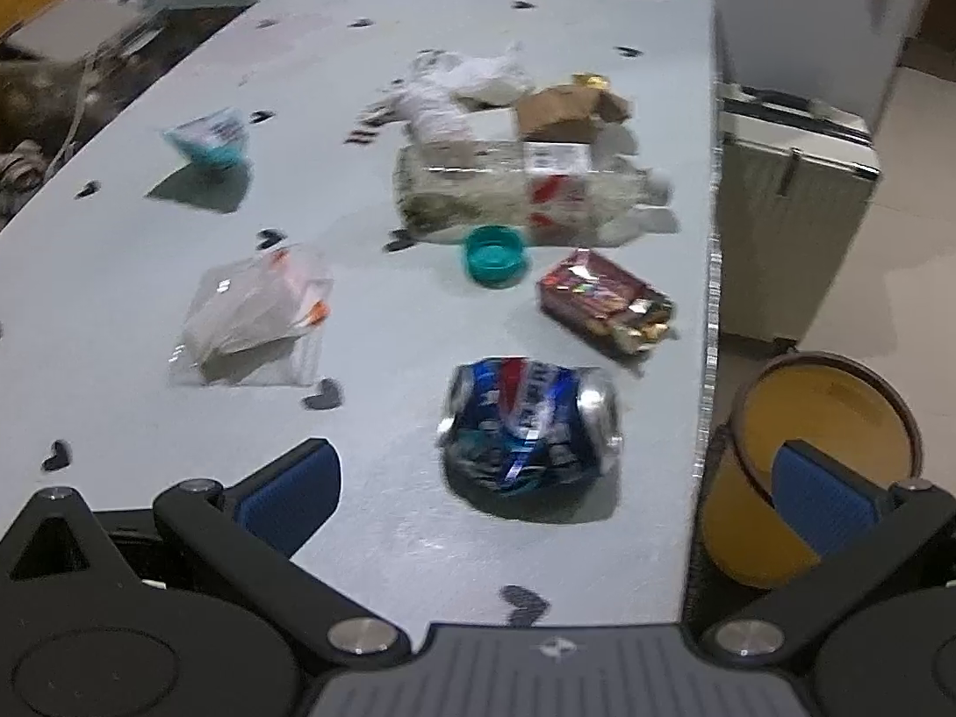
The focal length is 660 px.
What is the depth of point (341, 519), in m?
0.359
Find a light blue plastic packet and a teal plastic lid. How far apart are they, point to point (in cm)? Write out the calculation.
Light blue plastic packet: at (213, 141), depth ≈ 52.7 cm
Teal plastic lid: at (496, 256), depth ≈ 51.0 cm
Gap across the image ≈ 28.6 cm
Depth gap = 52.7 − 51.0 = 1.7 cm
Distance = √(gap across the image² + depth gap²) = √(28.6² + 1.7²) = 28.7 cm
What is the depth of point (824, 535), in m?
0.113
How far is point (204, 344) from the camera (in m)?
0.412
